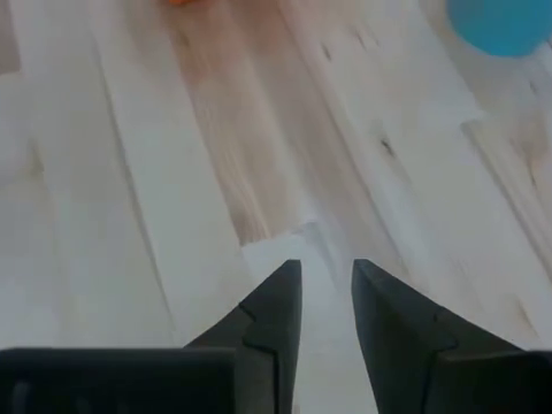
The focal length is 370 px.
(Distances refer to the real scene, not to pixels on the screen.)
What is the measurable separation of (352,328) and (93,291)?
0.424ft

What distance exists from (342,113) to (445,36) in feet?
0.332

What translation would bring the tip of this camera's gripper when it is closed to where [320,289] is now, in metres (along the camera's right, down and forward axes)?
(0.007, 0.023, 0.083)

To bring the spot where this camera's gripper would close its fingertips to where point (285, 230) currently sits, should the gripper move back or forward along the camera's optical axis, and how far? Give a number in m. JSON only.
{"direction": "forward", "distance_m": 0.093}

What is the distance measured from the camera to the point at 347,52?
0.244 metres

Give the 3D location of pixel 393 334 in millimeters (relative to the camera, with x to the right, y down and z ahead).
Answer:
(24, 25, 73)

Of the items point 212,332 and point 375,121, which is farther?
point 375,121

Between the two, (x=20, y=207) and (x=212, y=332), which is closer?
(x=212, y=332)

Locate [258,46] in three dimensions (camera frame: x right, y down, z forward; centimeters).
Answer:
(-1.1, -10.3, 24.2)

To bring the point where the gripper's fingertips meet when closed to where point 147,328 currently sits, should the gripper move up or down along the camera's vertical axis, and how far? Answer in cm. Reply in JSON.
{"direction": "down", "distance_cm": 3.9}

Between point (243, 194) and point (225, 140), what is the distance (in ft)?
0.115

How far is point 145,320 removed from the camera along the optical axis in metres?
0.183

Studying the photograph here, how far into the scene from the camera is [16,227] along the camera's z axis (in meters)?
0.196

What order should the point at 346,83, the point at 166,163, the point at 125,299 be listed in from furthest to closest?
the point at 346,83 > the point at 166,163 > the point at 125,299

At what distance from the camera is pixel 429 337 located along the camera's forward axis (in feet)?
0.201

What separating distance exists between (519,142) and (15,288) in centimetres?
29.3

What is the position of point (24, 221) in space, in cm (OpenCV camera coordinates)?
(-12.9, 0.7, 19.7)

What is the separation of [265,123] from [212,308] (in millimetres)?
109

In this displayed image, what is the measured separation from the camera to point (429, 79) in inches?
9.43

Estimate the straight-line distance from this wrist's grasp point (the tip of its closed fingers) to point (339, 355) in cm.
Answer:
9.2

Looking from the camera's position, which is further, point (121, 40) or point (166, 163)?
point (121, 40)

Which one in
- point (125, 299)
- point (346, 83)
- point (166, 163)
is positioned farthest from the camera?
point (346, 83)

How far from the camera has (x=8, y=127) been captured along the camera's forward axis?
0.214 m

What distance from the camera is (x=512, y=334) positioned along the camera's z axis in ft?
0.616

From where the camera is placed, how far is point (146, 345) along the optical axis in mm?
179

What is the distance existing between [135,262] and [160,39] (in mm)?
142

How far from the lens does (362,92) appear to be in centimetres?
23.4
